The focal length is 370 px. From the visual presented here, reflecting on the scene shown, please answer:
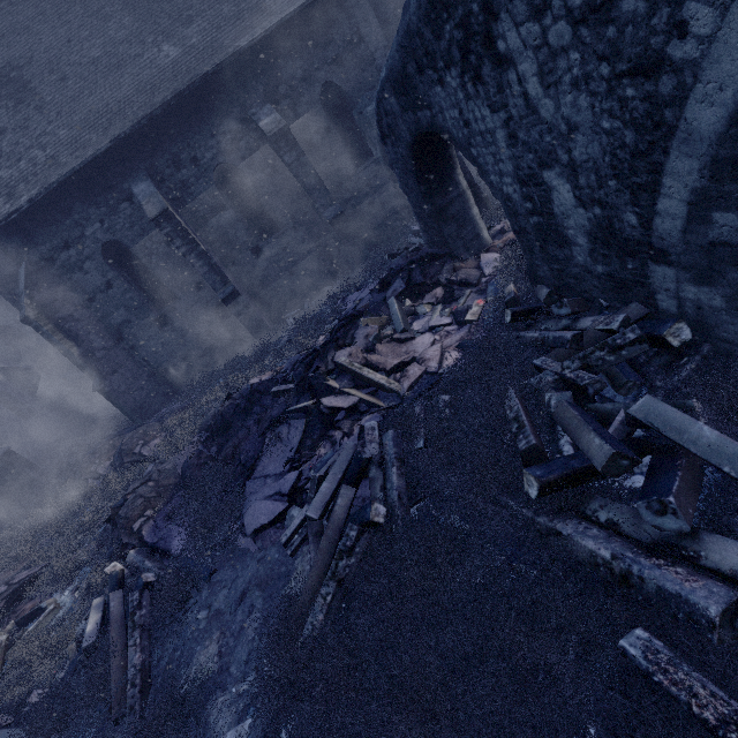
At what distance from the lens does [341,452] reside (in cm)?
521

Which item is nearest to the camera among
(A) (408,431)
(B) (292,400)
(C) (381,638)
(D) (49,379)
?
(C) (381,638)

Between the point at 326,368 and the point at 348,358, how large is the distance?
459 mm

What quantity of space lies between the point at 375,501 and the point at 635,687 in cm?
238

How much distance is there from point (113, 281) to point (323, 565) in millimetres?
12429

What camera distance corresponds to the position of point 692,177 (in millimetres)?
2641

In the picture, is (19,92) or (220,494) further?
(19,92)

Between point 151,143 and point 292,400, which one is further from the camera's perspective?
point 151,143

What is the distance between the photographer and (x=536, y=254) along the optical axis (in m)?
5.02

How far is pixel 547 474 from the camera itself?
3.02 meters

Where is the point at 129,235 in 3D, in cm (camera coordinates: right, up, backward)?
(-766, 427, -1182)

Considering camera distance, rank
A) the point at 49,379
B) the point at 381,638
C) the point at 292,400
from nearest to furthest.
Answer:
the point at 381,638
the point at 292,400
the point at 49,379

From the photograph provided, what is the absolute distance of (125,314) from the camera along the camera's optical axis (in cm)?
1257

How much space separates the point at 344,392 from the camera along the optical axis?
6398 mm

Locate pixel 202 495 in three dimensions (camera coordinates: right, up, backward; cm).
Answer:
(-303, -229, -670)

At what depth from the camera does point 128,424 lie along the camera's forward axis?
44.4ft

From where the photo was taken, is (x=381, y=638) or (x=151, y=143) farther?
(x=151, y=143)

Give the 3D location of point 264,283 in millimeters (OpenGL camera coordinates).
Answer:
(-3800, 3128, -13438)

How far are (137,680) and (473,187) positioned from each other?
1126 centimetres

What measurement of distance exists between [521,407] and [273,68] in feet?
42.5

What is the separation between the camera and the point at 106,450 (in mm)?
11906

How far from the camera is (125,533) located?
666 centimetres

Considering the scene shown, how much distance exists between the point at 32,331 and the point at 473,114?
22.5 metres
